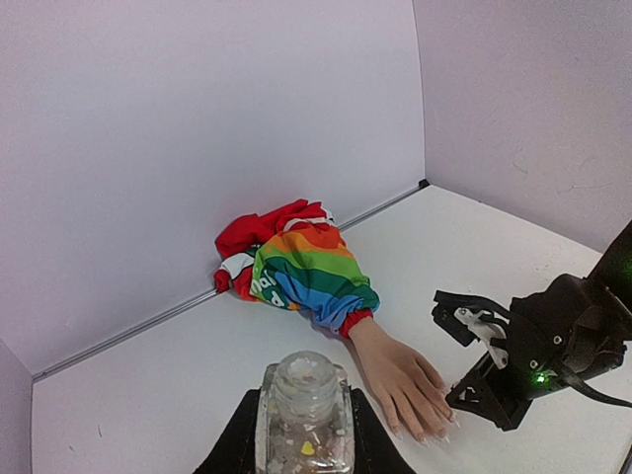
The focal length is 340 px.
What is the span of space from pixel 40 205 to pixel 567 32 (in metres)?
1.021

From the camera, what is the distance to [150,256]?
1.964ft

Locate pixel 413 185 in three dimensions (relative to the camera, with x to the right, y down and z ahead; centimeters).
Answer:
(31.1, -13.4, 95.0)

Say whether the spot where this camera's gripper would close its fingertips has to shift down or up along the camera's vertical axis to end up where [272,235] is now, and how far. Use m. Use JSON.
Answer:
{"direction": "up", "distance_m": 0.043}

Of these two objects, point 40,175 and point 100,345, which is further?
point 100,345

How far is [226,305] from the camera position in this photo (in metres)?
0.620

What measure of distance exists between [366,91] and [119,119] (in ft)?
1.770

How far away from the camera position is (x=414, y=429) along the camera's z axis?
0.345m

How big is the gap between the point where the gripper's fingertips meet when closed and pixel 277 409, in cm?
2.0

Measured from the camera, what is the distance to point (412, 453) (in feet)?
1.070

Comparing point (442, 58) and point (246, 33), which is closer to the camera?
point (246, 33)

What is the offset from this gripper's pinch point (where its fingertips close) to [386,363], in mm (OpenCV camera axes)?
(105, 125, 322)

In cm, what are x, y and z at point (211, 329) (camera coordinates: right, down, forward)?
(-17.2, 17.7, 57.1)

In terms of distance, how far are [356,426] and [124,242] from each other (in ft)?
1.968

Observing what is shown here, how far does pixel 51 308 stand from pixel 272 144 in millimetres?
554

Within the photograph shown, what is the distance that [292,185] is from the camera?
28.39 inches

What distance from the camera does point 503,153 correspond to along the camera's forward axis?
706 millimetres

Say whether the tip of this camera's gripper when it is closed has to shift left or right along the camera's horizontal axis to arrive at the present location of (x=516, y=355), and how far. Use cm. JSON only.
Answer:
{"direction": "right", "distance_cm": 14.3}

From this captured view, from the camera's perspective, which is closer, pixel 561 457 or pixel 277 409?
pixel 277 409

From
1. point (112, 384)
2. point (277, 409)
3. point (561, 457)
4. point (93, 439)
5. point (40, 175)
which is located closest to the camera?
point (277, 409)

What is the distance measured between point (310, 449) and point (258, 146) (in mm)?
625

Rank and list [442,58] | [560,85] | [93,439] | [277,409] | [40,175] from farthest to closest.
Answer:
1. [442,58]
2. [560,85]
3. [40,175]
4. [93,439]
5. [277,409]

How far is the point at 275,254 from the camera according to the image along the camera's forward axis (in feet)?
1.979

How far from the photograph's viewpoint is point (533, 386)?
22.5 cm

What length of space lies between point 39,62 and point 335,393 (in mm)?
599

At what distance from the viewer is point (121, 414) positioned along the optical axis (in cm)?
42.2

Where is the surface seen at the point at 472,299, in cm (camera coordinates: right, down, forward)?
(15.9, 6.6, 29.3)
